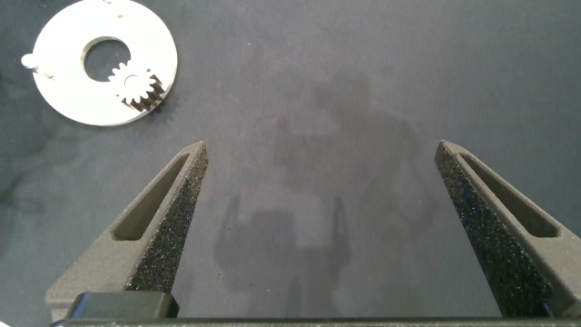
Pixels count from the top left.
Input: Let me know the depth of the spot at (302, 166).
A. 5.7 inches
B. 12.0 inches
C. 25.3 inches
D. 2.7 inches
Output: B.
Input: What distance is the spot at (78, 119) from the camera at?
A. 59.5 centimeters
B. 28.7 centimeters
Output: B.
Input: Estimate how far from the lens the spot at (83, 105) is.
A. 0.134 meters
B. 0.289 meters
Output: B.
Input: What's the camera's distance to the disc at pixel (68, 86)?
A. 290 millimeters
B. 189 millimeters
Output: A.
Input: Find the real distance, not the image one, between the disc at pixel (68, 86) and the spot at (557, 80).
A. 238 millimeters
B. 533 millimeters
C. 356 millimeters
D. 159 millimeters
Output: B.
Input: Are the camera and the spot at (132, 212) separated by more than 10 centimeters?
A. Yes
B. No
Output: B.
